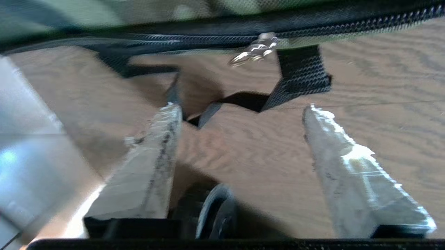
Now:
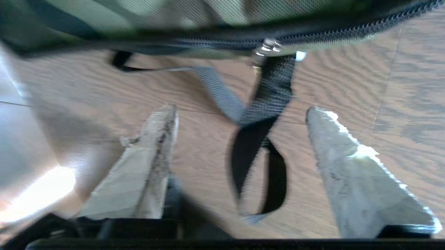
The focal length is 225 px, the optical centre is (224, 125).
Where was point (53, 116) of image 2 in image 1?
[91, 140]
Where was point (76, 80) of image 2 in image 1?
[109, 100]
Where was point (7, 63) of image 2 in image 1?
[40, 96]
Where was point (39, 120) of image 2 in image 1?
[78, 147]
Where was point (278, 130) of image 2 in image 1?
[352, 116]
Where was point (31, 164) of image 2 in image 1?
[77, 190]
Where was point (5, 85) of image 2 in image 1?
[42, 118]
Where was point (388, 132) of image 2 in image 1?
out of view
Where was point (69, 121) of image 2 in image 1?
[107, 144]
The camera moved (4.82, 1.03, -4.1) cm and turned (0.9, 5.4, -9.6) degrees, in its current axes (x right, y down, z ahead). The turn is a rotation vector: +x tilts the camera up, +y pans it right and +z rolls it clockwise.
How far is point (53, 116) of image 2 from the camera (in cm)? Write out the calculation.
In image 1: (91, 140)
Lens distortion: small
Corrected for the turn = (91, 140) rotated by (-0.9, -5.4, 9.6) degrees = (60, 119)
Parallax in x = 60 - 53 = 7 px, too small to triangulate
Estimated depth ≈ 53.7 cm
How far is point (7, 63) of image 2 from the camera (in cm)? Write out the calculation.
In image 1: (40, 96)
Lens distortion: small
Corrected for the turn = (40, 96) rotated by (-0.9, -5.4, 9.6) degrees = (10, 63)
Parallax in x = 10 - 7 = 3 px, too small to triangulate
Estimated depth ≈ 50.2 cm
